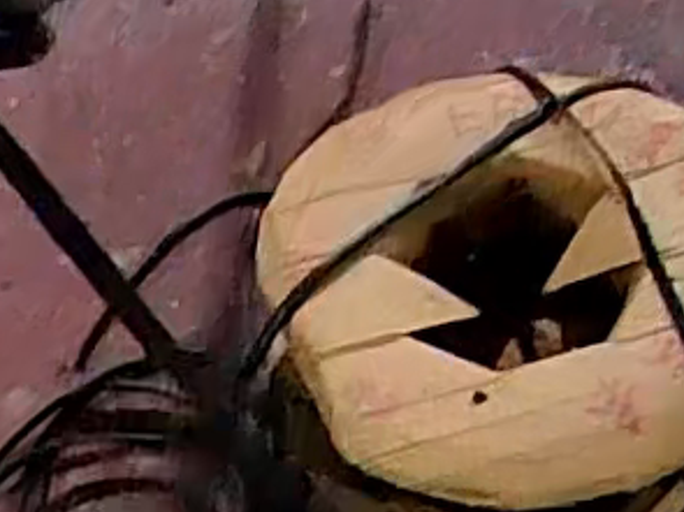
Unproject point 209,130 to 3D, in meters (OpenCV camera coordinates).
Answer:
(-0.158, -0.150, 1.549)

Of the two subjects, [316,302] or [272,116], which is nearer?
[316,302]

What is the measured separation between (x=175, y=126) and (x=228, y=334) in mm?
309

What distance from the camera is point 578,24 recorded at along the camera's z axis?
59.43 inches

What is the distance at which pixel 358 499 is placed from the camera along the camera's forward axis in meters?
1.225

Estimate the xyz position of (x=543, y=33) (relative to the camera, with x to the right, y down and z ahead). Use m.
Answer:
(0.236, -0.262, 1.543)

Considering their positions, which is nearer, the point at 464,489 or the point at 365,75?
the point at 464,489

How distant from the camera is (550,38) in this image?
1.535 meters

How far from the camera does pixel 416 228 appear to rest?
1.251 meters

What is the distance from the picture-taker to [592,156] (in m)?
1.258

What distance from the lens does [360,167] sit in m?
1.271

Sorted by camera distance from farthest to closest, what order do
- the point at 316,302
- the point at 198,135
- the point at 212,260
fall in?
the point at 198,135 → the point at 212,260 → the point at 316,302

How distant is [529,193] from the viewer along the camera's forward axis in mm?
1258

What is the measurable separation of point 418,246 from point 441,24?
355 mm

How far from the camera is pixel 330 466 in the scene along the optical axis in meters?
1.232

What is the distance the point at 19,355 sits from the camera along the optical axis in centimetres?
147.8

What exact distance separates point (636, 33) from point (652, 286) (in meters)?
0.484

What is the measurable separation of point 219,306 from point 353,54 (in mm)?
346

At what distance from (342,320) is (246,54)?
1.306 ft

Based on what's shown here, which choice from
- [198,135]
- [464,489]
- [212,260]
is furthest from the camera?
[198,135]

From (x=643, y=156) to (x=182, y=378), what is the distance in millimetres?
504

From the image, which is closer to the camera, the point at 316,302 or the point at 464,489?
the point at 464,489

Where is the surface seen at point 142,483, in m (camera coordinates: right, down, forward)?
(-0.196, 0.224, 1.284)
